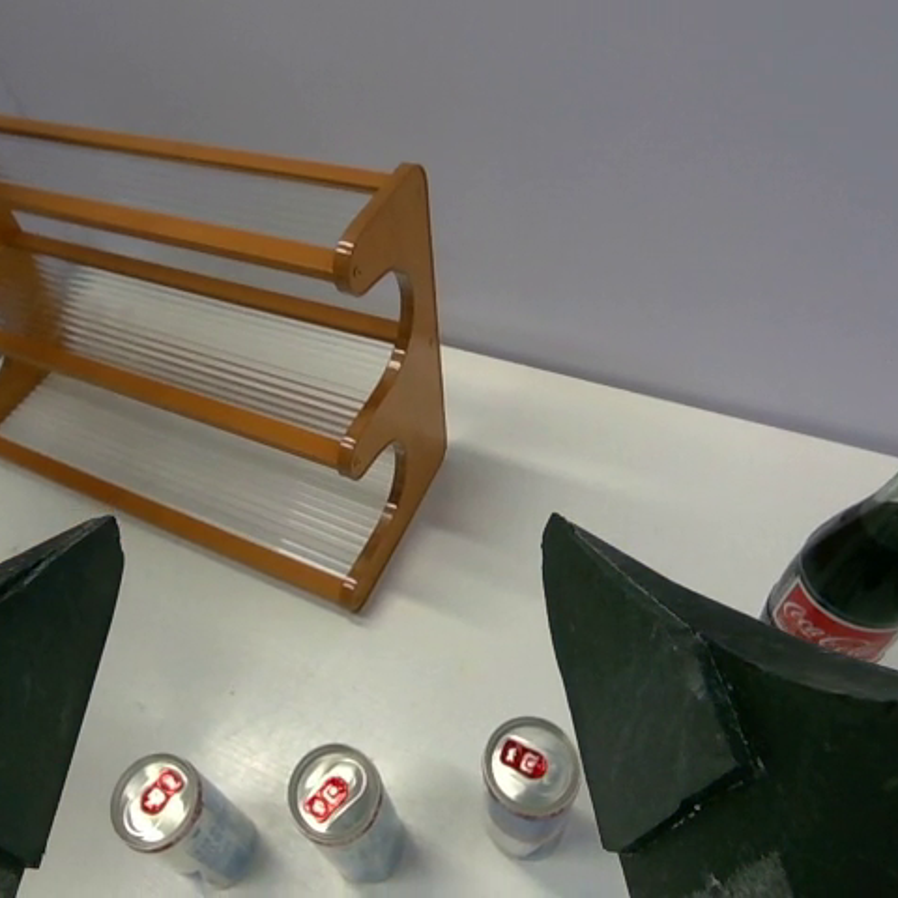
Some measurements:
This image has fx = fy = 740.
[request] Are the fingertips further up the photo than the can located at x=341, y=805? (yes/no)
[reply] Yes.
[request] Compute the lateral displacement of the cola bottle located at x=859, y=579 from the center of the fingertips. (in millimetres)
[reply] Right 257 millimetres.
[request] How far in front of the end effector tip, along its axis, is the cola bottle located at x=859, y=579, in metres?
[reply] Around 0.101 metres.
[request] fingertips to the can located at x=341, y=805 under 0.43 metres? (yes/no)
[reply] Yes.
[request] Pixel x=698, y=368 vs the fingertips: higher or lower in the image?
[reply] Higher.
